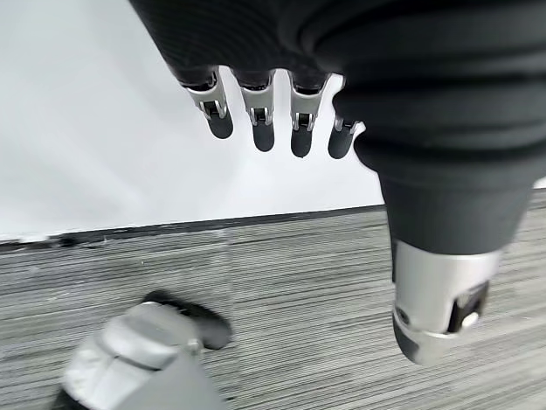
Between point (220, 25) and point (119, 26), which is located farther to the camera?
point (119, 26)

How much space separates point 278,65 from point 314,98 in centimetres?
6.2

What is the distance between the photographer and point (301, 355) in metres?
0.570

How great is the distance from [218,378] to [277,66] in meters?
0.610

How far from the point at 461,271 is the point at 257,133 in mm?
135

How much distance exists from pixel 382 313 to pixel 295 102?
1.982 feet

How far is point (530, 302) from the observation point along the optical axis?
678 mm

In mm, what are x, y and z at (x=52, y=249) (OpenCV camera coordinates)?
(-418, 86, 534)

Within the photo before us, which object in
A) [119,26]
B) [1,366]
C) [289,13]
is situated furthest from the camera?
[1,366]

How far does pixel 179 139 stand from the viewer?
0.249 meters

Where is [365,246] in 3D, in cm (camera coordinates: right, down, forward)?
(21.8, 9.7, 63.3)

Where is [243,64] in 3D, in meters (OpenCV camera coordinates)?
(-0.008, -0.040, 0.082)

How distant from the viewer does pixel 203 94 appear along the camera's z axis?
0.127 meters

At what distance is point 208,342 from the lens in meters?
0.533

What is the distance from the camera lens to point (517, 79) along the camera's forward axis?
0.044 metres

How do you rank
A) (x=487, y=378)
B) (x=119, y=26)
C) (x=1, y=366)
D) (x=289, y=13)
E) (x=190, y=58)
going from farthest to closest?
(x=487, y=378), (x=1, y=366), (x=119, y=26), (x=190, y=58), (x=289, y=13)

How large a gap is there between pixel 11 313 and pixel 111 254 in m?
0.193

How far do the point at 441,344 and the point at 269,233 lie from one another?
0.531 metres

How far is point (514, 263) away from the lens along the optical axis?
690 mm

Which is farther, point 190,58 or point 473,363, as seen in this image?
point 473,363

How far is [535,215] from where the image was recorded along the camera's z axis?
724 millimetres

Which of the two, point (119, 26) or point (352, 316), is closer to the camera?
point (119, 26)

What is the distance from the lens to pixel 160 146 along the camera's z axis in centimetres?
25.3
